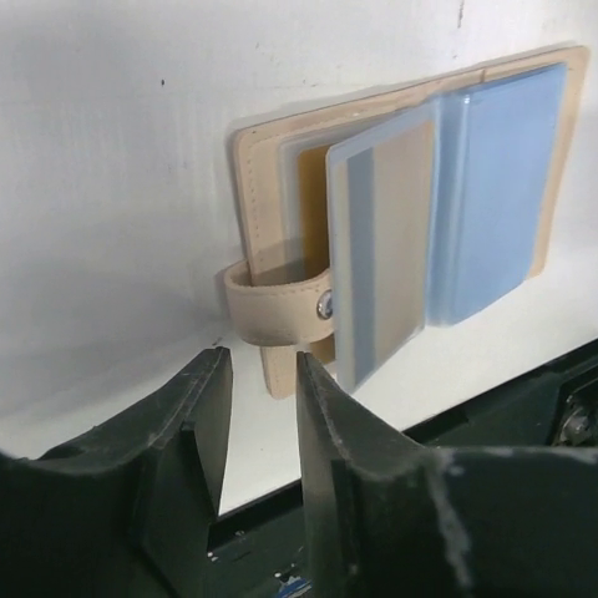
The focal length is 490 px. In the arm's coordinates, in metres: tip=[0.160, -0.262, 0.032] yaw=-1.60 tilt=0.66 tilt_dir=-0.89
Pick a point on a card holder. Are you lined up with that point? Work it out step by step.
Card holder: at (279, 298)
Spot straight below the gripper: (244, 340)
Error right in the picture ≈ 0.009 m
Error up in the picture ≈ 0.016 m
Picture right, in the arm's axes = (cos(yaw), sin(yaw)) = (cos(-1.60), sin(-1.60)) = (-0.029, -1.000)
Picture up, in the arm's axes = (-sin(yaw), cos(yaw)) = (1.000, -0.029)
Move = error right × picture right + error up × picture up = 0.009 × (-0.029, -1.000) + 0.016 × (1.000, -0.029) = (0.016, -0.009) m
New position = tip + move = (0.160, -0.262) + (0.016, -0.009) = (0.176, -0.271) m
Length of the move = √(0.016² + (-0.009)²) = 0.018 m
Lined up (within 0.02 m)? 0.018 < 0.02, so yes
